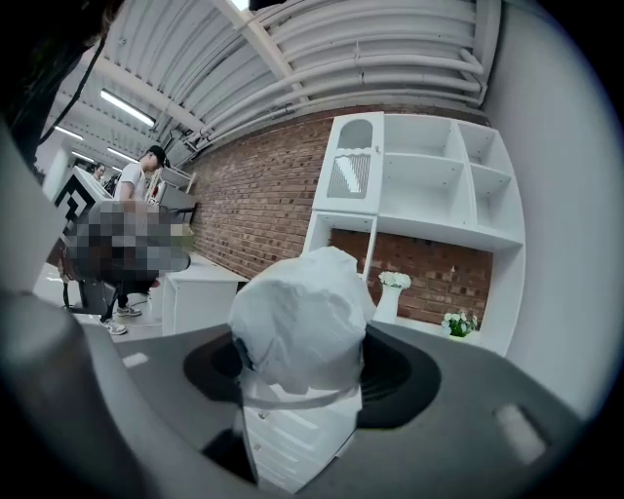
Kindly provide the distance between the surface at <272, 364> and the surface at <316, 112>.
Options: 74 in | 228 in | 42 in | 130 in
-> 74 in
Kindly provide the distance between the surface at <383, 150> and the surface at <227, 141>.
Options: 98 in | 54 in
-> 98 in
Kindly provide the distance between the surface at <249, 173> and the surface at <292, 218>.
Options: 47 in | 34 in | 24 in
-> 34 in
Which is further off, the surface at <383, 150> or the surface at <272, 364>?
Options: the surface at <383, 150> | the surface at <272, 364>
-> the surface at <383, 150>
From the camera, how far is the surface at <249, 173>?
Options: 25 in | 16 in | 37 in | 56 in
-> 56 in
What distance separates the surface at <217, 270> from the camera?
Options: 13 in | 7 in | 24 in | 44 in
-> 44 in
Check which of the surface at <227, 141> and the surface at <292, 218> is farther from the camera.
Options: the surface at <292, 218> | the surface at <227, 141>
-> the surface at <227, 141>
